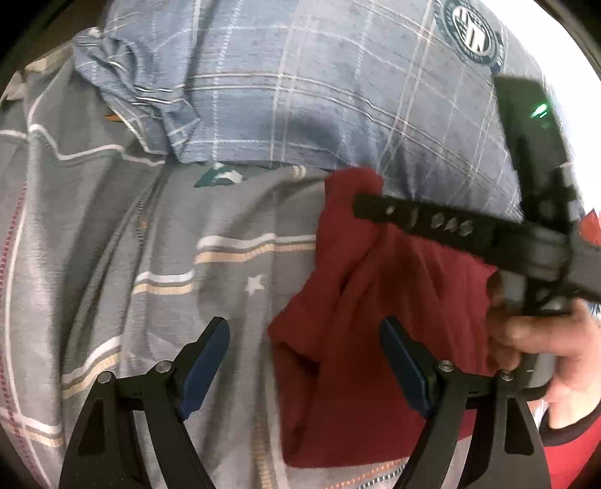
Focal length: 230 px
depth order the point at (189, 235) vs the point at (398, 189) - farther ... the point at (398, 189)
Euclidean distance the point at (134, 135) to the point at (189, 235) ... 15.8 centimeters
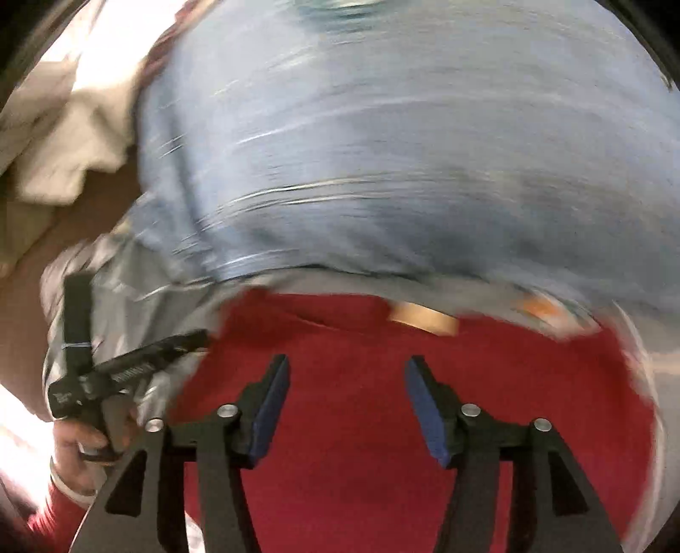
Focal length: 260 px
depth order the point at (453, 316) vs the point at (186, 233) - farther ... the point at (186, 233)
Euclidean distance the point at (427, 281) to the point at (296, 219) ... 15.1 centimeters
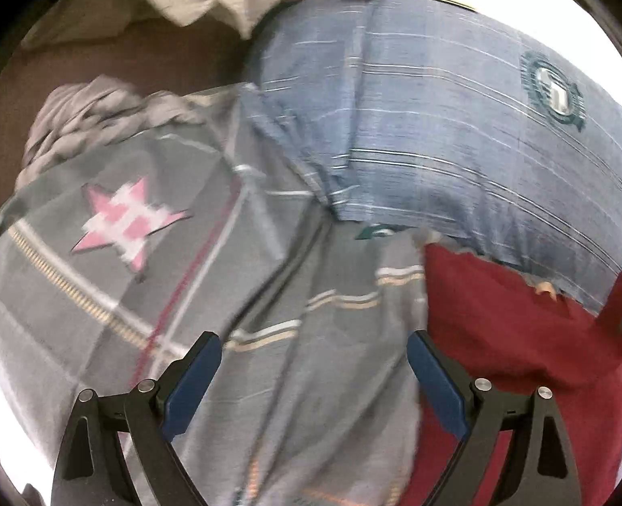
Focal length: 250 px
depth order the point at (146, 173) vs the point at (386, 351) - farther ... the point at (146, 173)
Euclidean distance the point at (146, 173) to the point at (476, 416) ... 37.0 centimeters
